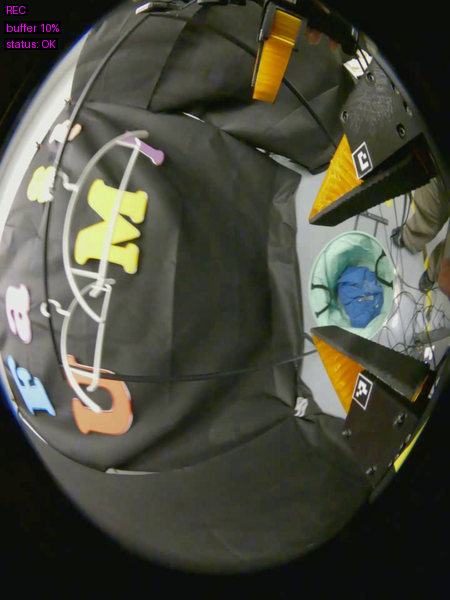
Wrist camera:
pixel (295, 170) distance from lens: 100.7 centimetres
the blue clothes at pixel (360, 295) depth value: 52.8 centimetres
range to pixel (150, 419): 59.3 centimetres
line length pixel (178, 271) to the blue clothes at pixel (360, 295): 75.6 centimetres
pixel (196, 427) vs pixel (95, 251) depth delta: 15.4 centimetres
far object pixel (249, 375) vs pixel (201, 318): pixel (249, 375)
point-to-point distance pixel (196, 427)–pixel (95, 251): 79.3 centimetres
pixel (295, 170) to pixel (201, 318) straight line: 110.5 centimetres
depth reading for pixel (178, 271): 73.2 centimetres
